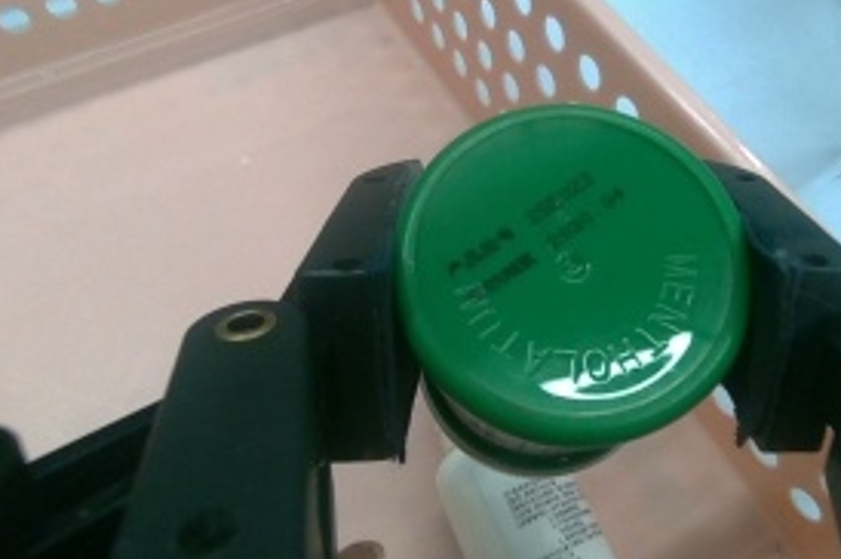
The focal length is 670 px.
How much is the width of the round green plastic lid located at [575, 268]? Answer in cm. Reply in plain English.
Edge to edge, the round green plastic lid located at [575, 268] spans 3.6cm.
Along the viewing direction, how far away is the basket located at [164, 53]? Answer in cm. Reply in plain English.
Seen from the camera, the basket located at [164, 53] lies at a depth of 24.1cm.
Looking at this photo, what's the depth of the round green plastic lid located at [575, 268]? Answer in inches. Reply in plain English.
The depth of the round green plastic lid located at [575, 268] is 2.7in.
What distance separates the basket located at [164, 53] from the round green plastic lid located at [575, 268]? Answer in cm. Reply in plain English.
The 3D distance between the basket located at [164, 53] and the round green plastic lid located at [575, 268] comes to 23.2cm.
